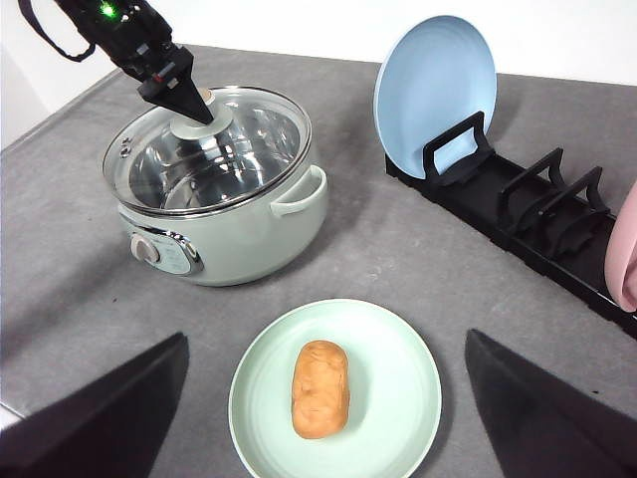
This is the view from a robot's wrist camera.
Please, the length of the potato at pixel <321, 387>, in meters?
My estimate is 0.085 meters.
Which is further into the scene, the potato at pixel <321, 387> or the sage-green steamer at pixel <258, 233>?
The sage-green steamer is farther.
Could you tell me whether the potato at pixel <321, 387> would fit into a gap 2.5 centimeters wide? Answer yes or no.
No.
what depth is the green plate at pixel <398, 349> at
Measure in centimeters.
About 45.8 centimeters.
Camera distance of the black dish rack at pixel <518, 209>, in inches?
Roughly 21.8 inches.
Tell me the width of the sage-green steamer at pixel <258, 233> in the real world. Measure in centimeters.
That'd be about 21.0 centimeters.
